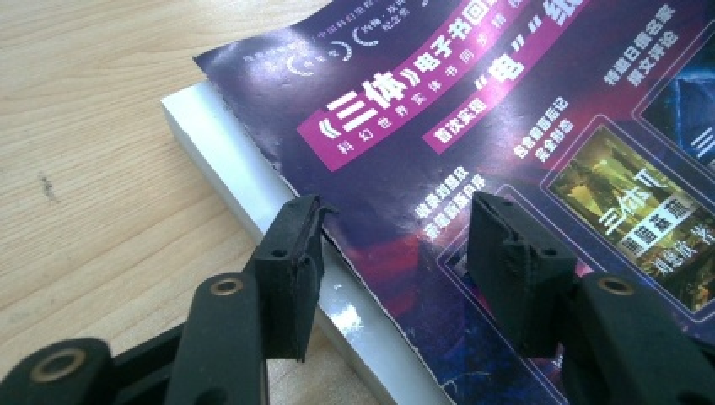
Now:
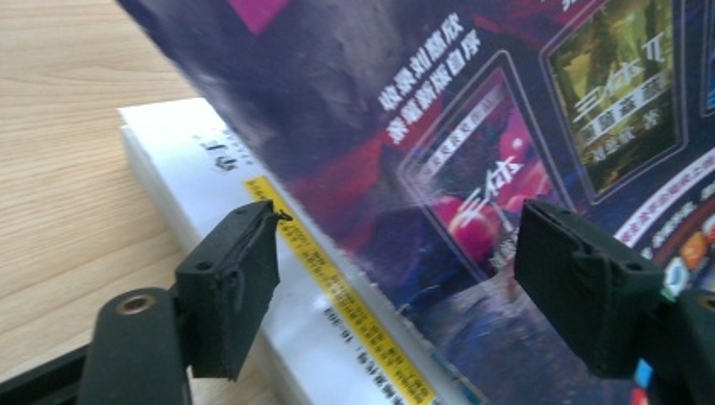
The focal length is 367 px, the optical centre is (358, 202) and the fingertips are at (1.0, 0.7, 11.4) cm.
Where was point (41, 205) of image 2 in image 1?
[107, 181]
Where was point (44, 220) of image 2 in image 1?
[111, 194]
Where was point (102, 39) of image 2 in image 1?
[140, 26]
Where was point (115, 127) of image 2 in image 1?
[159, 105]
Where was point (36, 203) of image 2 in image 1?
[103, 180]
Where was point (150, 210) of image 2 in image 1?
[197, 176]
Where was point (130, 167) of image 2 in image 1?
[176, 140]
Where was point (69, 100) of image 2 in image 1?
[119, 86]
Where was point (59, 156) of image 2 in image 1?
[116, 137]
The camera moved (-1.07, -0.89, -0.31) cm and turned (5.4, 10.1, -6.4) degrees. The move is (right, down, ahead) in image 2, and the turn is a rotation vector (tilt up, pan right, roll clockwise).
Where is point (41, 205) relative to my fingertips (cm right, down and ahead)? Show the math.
Match in image 1: (107, 181)
Lens distortion: small
With the camera's turn undone = (107, 181) rotated by (-5.4, -10.1, 6.4) degrees = (2, 179)
Shift in x = 2 - 41 = -39 px
Pixels from centre = 2 - 358 = -356 px
Depth = (focal length * move right - pixels from centre * move ahead) / shift = (367 * (-1.07) - (-356) * (-0.31)) / (-39) = (-392.69 - 110.36) / (-39) = -503.05 / (-39) = 12.9 cm
Right of the camera ~ -11.3 cm
Down from the camera ~ 0.1 cm
From the fingertips = (right, down, depth) - fingertips = (-11.3, 0.1, 12.9) - (1.0, 0.7, 11.4) = (-12.3, -0.6, 1.5) cm
Between the fingers? no
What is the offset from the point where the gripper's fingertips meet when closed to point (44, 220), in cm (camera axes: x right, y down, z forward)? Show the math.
Match in image 1: (111, 194)
Lens distortion: small
With the camera's turn undone = (111, 194) rotated by (-5.4, -10.1, 6.4) degrees = (5, 194)
Shift in x = 5 - 44 = -39 px
Pixels from centre = 5 - 358 = -353 px
Depth = (focal length * move right - pixels from centre * move ahead) / shift = (367 * (-1.07) - (-353) * (-0.31)) / (-39) = (-392.69 - 109.43) / (-39) = -502.12 / (-39) = 12.9 cm
Right of the camera = (x - centre x) * depth / focal length = (44 - 358) * 12.9 / 367 = -11.0 cm
Down from the camera = (y - centre y) * depth / focal length = (220 - 202) * 12.9 / 367 = 0.6 cm
From the fingertips = (right, down, depth) - fingertips = (-11.0, 0.6, 12.9) - (1.0, 0.7, 11.4) = (-12.0, -0.1, 1.5) cm
Between the fingers? no
